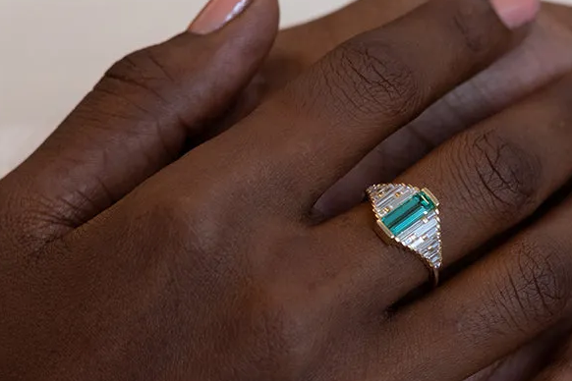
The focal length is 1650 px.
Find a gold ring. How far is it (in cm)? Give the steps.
Pixel: (409, 221)
Opposite edges: (380, 185), (442, 264)
Size in pixels = √((442 - 380)² + (264 - 185)²) = 100 px
Actual size ≈ 2.1 cm
Distance = focal length · actual size / size in pixels = 1650 · 2.1 / 100 = 34.6 cm
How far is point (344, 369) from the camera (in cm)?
33.0
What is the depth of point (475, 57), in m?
0.366
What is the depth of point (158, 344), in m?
0.330
